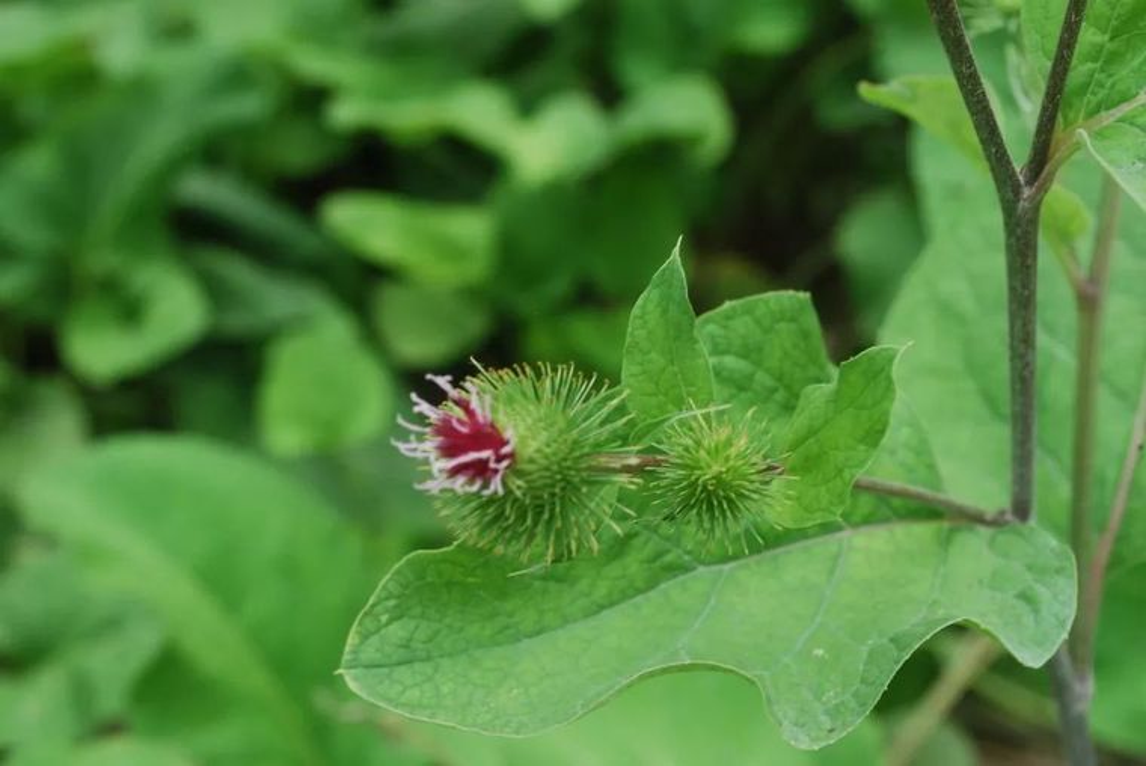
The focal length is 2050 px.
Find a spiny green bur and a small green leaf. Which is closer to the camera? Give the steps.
Spiny green bur: at (546, 466), depth ≈ 23.9 cm
Small green leaf: at (698, 618), depth ≈ 27.1 cm
Comparison: 23.9 < 27.1
Answer: spiny green bur
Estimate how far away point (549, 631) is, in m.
0.265
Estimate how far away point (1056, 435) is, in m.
0.336
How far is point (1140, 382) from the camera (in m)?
0.337
